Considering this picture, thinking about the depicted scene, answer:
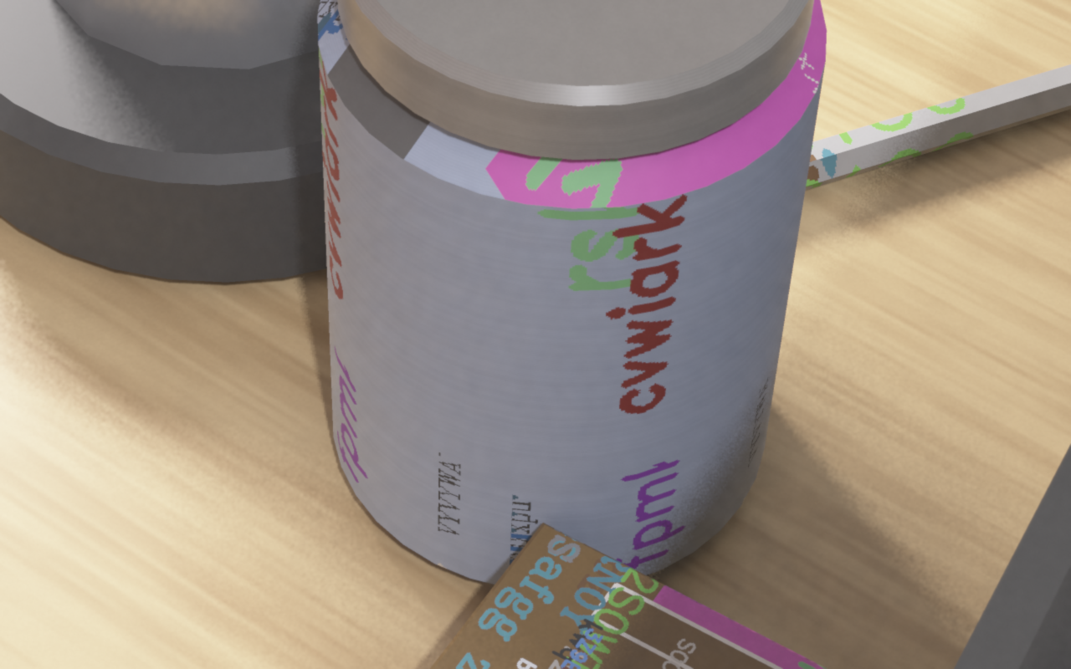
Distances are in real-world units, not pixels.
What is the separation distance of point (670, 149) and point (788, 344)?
126 millimetres

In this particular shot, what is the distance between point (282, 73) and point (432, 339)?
0.102 m

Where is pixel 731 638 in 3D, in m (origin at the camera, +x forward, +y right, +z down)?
(0.440, 0.032, 0.049)

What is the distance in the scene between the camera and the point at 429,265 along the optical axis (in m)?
0.417

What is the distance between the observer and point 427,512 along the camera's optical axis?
46.6 centimetres

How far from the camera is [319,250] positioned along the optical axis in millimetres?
518

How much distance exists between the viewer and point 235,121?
1.655 feet

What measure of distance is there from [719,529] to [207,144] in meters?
0.118

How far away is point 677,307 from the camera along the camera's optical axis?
0.421 m

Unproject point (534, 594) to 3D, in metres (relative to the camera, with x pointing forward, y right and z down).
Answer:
(0.444, 0.000, 0.043)

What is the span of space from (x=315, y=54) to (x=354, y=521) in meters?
0.092

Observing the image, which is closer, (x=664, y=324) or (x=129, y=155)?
(x=664, y=324)

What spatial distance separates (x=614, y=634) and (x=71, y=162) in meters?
0.142

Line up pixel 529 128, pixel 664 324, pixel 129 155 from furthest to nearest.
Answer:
1. pixel 129 155
2. pixel 664 324
3. pixel 529 128

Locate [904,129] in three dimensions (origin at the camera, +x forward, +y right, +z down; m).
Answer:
(0.546, 0.074, -0.041)

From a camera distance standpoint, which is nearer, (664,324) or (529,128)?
(529,128)

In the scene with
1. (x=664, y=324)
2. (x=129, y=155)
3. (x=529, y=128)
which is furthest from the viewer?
(x=129, y=155)

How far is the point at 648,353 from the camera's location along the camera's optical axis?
1.401ft

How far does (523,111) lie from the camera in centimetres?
38.9

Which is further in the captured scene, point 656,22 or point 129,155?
point 129,155

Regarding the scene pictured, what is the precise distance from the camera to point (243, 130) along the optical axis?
503 millimetres

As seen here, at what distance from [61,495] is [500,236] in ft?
0.411

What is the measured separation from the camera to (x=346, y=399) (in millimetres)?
469
